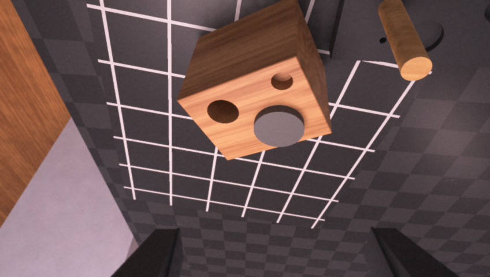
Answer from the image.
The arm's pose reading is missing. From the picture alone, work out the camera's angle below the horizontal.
Approximately 42°

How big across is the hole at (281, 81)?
Approximately 13 mm

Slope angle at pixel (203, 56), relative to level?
Approximately 90°

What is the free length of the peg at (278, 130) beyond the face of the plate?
Approximately 6 mm

